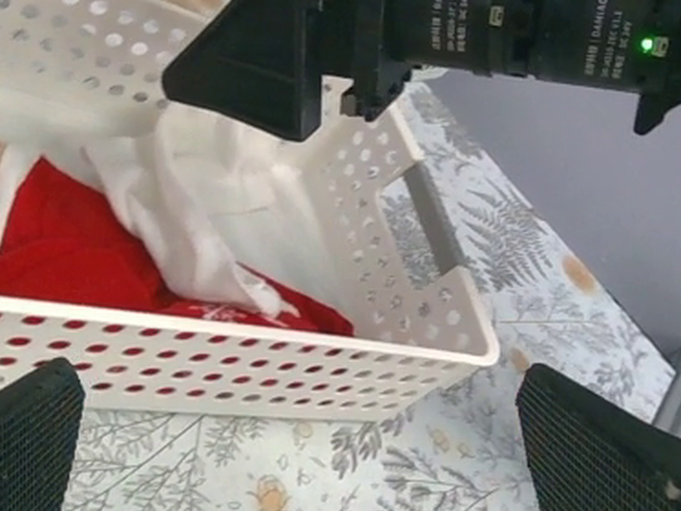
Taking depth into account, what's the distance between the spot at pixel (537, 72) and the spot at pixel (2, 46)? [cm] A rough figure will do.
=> About 27cm.
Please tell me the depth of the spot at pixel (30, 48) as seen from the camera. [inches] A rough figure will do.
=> 16in from the camera.
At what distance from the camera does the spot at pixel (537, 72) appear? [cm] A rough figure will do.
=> Close to 30cm.
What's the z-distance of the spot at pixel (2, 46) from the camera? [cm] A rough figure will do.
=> I'd estimate 40cm.
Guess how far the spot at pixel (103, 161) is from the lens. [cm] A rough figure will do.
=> It's about 40cm away.
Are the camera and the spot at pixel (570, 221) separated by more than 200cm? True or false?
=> false
